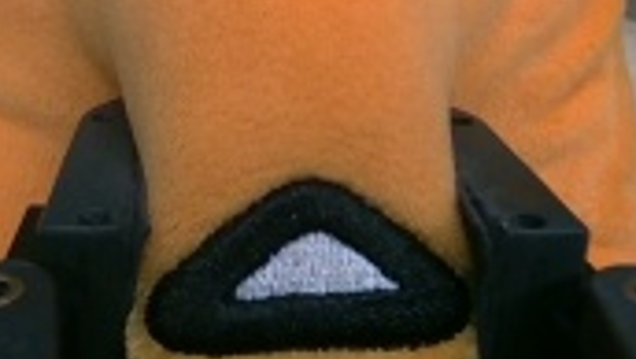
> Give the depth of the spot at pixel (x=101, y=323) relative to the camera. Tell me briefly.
Maybe 7.6 centimeters.
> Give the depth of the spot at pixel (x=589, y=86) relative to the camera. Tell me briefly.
Maybe 12.4 centimeters.
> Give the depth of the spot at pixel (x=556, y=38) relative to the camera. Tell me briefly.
Maybe 11.6 centimeters.
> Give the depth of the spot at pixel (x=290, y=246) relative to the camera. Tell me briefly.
Maybe 7.9 centimeters.
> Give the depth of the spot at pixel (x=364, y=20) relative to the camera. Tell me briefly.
Maybe 8.4 centimeters.
